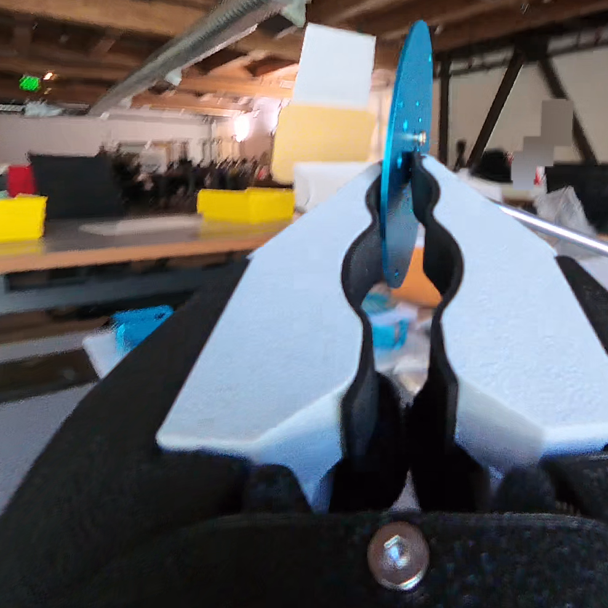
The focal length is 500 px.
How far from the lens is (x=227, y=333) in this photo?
8.6cm

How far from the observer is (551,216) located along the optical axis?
0.756m

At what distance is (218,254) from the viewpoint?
1525 mm

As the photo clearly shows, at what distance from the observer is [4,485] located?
15.44 inches

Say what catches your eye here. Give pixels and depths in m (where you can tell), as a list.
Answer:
- long wooden table (11, 248)
- blue round metal disc (408, 105): 0.123 m

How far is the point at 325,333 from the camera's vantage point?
0.083 metres
